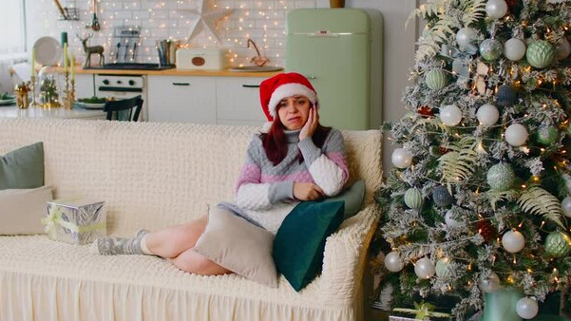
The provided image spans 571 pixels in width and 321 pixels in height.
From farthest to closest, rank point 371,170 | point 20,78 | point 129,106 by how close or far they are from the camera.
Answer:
1. point 20,78
2. point 129,106
3. point 371,170

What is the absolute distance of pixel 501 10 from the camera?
2859mm

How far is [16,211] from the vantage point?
142 inches

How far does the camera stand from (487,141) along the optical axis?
2.95 metres

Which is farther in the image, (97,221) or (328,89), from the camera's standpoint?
(328,89)

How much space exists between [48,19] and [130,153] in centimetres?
427

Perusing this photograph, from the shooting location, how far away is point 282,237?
3.01m

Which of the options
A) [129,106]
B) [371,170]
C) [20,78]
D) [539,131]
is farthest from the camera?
[20,78]

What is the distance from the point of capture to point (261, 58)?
6.86 m

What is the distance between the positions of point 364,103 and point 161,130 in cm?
276

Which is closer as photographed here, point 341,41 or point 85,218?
point 85,218

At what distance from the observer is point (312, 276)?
2.93 m

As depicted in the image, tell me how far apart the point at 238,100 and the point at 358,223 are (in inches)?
141

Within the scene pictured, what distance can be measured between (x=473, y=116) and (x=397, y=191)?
432 mm

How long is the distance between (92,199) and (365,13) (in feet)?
9.91

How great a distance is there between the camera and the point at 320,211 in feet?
9.72

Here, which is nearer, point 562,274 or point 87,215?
point 562,274

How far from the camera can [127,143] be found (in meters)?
3.76

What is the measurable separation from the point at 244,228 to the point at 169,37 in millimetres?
4401

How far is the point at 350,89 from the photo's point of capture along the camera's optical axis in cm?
619

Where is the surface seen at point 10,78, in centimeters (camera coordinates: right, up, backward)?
(-239, 72, -724)

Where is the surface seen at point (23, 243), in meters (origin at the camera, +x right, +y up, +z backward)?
(-1.10, -0.35, -3.49)

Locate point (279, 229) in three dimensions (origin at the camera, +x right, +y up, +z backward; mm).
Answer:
(-21, -253, -3055)
